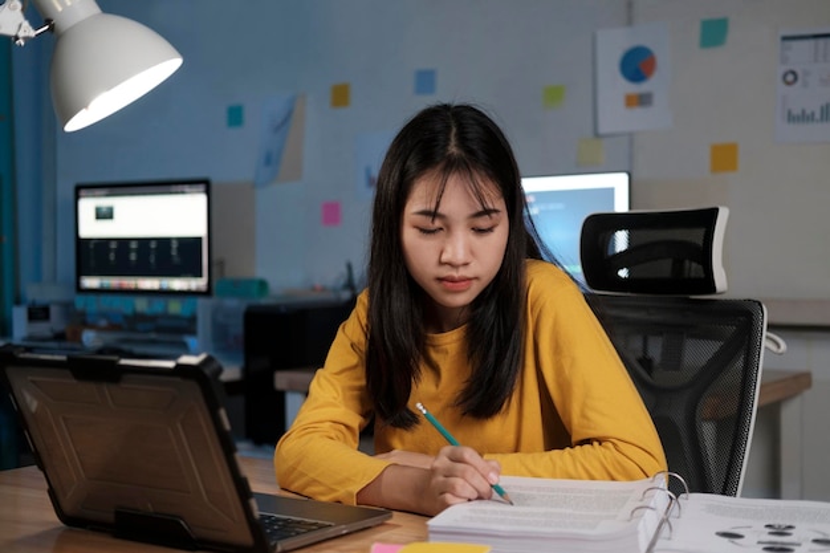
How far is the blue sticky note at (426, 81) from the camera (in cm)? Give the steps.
Edge pixels: (425, 68), (425, 95)
Physical size ~ 7.9 cm
Apparent size = 95 - 68 = 27 px
Focal length ~ 1070 px
Depth = focal length * physical size / apparent size = 1070 * 7.9 / 27 = 313.1 cm
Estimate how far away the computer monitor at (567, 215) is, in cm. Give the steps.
Edge pixels: (581, 173), (581, 282)
Physical size ~ 27.4 cm
Apparent size = 282 - 173 = 109 px
Depth = focal length * physical size / apparent size = 1070 * 27.4 / 109 = 269.0 cm
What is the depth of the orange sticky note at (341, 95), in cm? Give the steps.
Edge pixels: (339, 83), (339, 108)
Physical size ~ 7.9 cm
Apparent size = 108 - 83 = 25 px
Depth = focal length * physical size / apparent size = 1070 * 7.9 / 25 = 338.1 cm
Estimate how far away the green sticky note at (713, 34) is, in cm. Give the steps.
Edge pixels: (713, 17), (713, 47)
Physical size ~ 7.5 cm
Apparent size = 47 - 17 = 30 px
Depth = focal length * physical size / apparent size = 1070 * 7.5 / 30 = 267.5 cm
